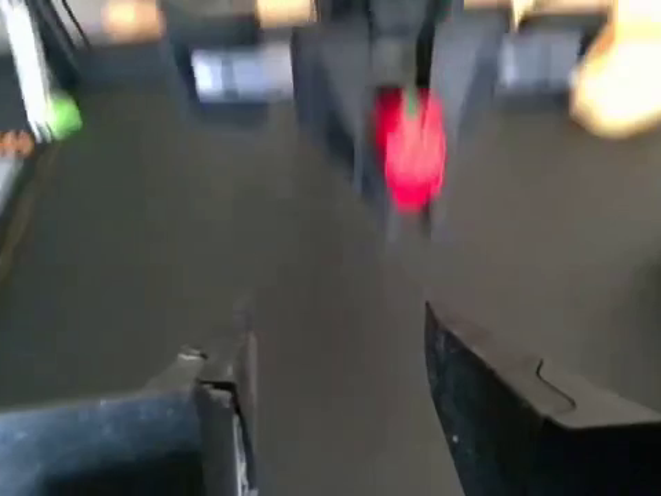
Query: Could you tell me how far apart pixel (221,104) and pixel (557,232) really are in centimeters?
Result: 31.9 centimetres
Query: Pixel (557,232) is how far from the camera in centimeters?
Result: 39.6 centimetres
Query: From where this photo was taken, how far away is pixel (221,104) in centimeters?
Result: 20.1 centimetres
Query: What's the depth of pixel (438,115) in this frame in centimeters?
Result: 17.9 centimetres
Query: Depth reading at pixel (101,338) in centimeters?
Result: 36.6 centimetres
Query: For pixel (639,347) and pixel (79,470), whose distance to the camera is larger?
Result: Pixel (639,347)
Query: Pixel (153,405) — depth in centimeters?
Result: 4.4 centimetres
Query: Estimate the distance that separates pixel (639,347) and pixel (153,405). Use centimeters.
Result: 37.9 centimetres
